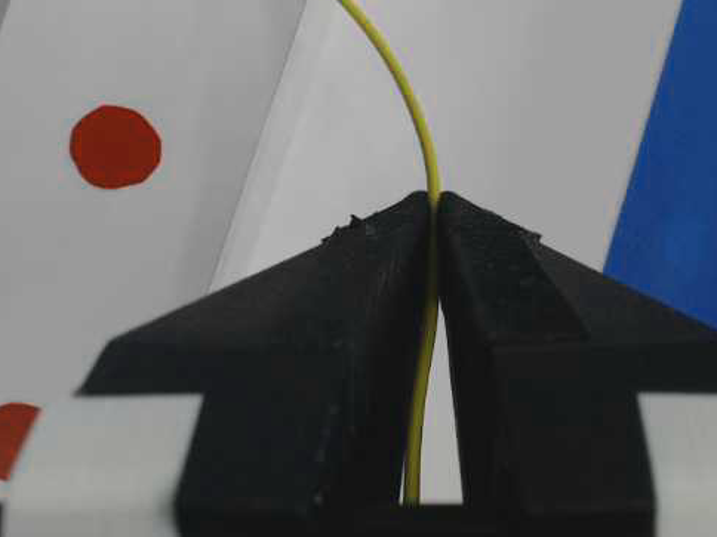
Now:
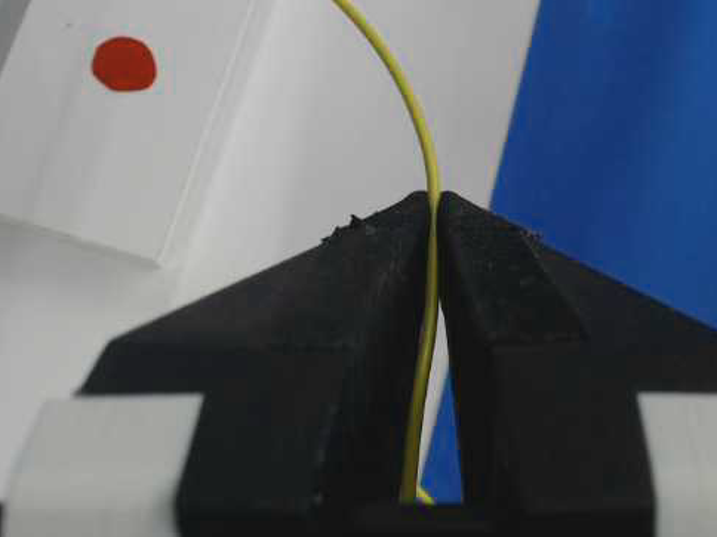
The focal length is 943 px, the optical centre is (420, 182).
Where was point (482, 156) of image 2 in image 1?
hidden
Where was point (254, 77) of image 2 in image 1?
hidden
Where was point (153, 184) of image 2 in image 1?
out of view
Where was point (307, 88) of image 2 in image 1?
hidden
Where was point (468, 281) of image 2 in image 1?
on the gripper
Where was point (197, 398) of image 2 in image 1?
on the gripper
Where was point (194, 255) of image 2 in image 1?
out of view
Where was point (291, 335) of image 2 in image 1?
on the gripper
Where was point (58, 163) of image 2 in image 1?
out of view
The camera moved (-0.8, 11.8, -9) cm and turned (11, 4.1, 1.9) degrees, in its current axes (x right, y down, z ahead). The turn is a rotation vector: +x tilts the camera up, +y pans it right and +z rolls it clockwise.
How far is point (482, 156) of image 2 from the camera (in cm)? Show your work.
In image 1: hidden, so can't triangulate
Estimated depth: about 29.3 cm
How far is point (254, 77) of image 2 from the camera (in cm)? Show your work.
In image 1: hidden, so can't triangulate
Estimated depth: about 28.0 cm
